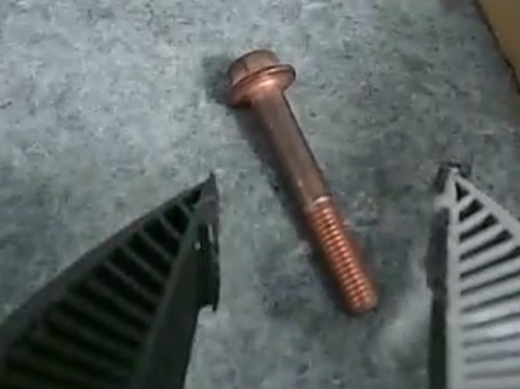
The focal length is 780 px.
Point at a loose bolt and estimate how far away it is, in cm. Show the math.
Position in the image: (299, 175)
Opposite edges: (248, 52), (345, 311)
Apparent span = √((345 − 248)² + (311 − 52)²) = 277 px
Actual span ≈ 7.7 cm
Distance from the camera = focal length × actual span / apparent span = 780 × 7.7 / 277 = 21.7 cm
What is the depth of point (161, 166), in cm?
21.3
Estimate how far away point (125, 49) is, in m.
0.23
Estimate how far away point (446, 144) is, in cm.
25.5
